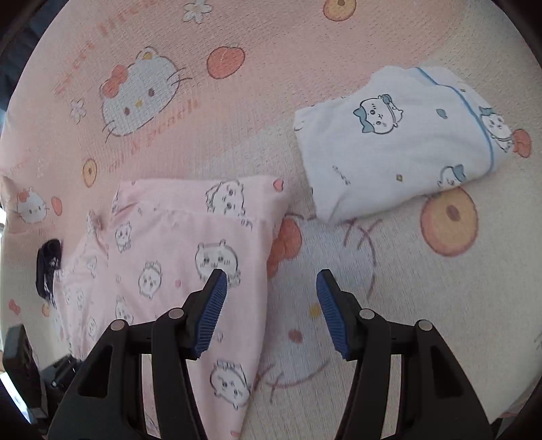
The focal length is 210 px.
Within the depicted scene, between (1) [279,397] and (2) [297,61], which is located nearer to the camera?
(1) [279,397]

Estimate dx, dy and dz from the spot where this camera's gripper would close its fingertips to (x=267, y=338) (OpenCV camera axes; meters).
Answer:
(-0.004, 0.048, 0.008)

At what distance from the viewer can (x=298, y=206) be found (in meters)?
0.163

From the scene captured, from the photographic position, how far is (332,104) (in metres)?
0.146

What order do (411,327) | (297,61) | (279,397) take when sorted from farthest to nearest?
(297,61)
(279,397)
(411,327)

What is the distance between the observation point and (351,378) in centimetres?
10.7

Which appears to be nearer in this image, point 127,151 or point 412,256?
point 412,256

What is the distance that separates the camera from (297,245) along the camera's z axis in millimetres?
154

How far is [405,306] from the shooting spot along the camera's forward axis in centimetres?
11.2

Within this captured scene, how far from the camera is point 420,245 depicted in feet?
0.396

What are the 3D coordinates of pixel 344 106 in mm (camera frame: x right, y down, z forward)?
(59, -94, 141)

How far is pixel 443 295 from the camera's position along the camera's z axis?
0.103 m

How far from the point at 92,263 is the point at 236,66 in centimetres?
39.7

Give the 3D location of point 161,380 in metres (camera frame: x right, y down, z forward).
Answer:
(-0.031, 0.044, 0.040)

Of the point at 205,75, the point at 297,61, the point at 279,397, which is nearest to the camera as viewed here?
the point at 279,397

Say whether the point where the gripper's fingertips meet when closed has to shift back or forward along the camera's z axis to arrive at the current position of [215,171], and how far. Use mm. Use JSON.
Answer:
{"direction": "forward", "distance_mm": 75}

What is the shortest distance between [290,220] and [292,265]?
1.40 inches

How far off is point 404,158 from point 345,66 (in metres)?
0.140

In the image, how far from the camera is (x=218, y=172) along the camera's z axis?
20.2 cm

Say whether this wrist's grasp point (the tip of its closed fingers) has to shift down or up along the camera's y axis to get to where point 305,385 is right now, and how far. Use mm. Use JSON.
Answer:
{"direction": "down", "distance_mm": 79}

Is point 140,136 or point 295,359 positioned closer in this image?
point 295,359

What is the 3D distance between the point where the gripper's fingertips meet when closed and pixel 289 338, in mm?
47

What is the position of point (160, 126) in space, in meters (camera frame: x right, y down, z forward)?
(-0.187, -0.165, 0.290)

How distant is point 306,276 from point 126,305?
20.9cm

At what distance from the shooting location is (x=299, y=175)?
0.165 meters

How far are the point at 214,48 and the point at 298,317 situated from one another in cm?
39.1
